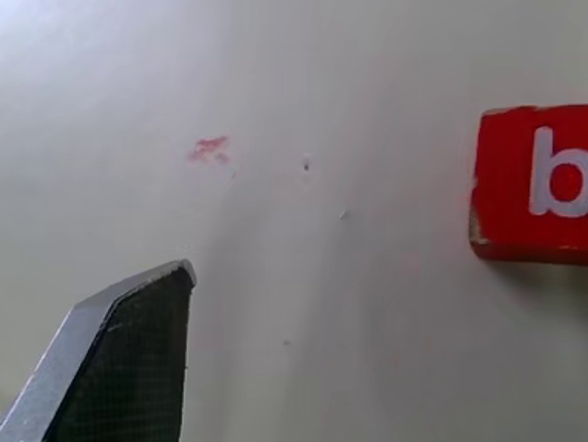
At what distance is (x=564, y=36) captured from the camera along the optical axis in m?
0.139

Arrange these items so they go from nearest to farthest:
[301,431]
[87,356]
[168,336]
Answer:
[87,356] → [168,336] → [301,431]

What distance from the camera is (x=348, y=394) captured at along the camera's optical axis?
127 mm

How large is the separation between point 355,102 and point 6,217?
0.343ft

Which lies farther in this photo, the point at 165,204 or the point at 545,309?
the point at 165,204

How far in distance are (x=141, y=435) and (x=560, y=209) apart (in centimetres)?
8.1

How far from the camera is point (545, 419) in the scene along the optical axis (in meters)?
0.112

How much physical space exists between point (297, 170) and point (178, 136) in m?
0.038

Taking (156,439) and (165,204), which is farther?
(165,204)

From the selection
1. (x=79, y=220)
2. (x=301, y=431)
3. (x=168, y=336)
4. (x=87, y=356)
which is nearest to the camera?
(x=87, y=356)

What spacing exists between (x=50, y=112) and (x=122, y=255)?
60 mm

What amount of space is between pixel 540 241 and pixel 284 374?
2.39 inches

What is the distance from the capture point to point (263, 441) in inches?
5.06

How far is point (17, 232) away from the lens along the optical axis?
0.567 ft

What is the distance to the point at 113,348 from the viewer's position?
77mm

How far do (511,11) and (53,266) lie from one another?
0.134 m

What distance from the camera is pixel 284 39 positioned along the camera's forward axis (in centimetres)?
16.9

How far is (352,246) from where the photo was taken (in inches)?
5.55

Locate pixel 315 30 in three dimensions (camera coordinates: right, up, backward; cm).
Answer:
(0.6, 5.2, -16.6)

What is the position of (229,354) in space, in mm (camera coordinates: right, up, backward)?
(-15, -31, -140)

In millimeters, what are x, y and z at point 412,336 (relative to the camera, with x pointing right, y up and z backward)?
(25, -24, -128)

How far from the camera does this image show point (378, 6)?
162mm

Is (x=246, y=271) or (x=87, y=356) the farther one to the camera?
(x=246, y=271)
